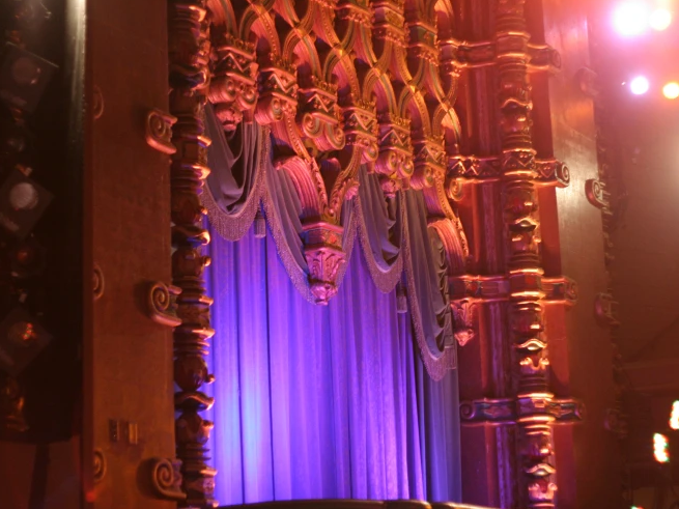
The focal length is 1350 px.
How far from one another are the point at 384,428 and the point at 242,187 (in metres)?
2.19

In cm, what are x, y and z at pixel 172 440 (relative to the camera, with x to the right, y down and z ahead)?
(-82, 92, 669)

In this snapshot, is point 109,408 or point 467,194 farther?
point 467,194

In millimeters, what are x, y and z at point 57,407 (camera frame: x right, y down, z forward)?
(-970, 528, 4660)

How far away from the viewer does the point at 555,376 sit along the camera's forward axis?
10229 millimetres

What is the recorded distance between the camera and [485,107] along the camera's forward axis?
34.6 feet

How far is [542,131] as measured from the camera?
1063cm

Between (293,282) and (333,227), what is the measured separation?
1.49 feet

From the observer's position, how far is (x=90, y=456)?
4526 mm

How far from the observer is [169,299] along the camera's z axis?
6747 mm

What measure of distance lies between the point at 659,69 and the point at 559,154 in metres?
3.81

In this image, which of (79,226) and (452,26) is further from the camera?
(452,26)

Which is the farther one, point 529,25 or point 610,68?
point 610,68

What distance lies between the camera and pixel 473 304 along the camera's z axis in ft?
33.6

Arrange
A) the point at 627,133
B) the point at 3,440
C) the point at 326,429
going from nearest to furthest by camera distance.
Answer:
the point at 3,440
the point at 326,429
the point at 627,133

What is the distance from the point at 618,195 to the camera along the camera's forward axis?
1306cm

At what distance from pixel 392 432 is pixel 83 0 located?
4.97 meters

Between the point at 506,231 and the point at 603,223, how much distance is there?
4.99 feet

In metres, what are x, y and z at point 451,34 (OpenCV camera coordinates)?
(0.87, -1.70, 10.50)

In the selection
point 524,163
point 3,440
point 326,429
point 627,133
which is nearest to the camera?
point 3,440

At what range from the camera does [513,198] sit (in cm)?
1022

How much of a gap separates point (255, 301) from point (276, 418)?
716mm

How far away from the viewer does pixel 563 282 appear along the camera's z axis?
10.3 meters
